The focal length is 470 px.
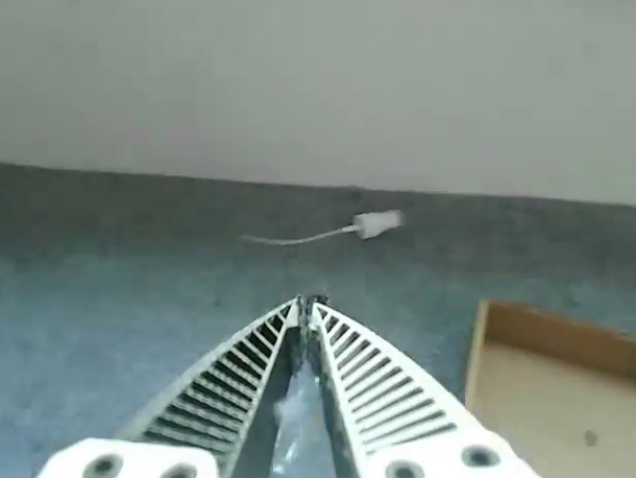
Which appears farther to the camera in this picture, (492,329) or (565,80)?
(565,80)

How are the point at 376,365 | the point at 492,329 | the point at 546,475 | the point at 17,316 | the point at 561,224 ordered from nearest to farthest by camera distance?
the point at 376,365 < the point at 546,475 < the point at 492,329 < the point at 17,316 < the point at 561,224

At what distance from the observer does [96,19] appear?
1.226ft

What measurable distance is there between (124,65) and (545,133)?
1.201 ft

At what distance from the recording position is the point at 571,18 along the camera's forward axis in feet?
1.13

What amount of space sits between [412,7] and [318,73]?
8.8cm

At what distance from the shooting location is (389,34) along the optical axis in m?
0.36

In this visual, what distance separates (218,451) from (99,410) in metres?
0.29

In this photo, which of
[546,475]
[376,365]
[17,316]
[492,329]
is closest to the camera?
[376,365]

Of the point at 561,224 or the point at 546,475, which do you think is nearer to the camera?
the point at 546,475

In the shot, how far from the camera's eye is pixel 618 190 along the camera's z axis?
445 millimetres

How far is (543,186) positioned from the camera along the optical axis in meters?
0.45

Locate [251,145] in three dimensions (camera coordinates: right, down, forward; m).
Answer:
(-0.064, -0.090, 0.454)

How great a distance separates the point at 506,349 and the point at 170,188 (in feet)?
1.12

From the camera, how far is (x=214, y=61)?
0.39 m

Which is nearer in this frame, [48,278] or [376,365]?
[376,365]

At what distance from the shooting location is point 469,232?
1.415ft

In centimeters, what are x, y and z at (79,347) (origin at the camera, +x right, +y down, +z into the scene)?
(-18.2, 8.2, 35.8)

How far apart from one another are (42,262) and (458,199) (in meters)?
0.39

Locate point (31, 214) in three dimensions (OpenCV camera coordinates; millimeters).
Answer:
(-278, -24, 456)

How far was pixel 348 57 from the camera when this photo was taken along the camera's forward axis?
0.38 metres

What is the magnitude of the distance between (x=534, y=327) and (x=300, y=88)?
0.857 ft

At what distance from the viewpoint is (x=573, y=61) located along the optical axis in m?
0.36
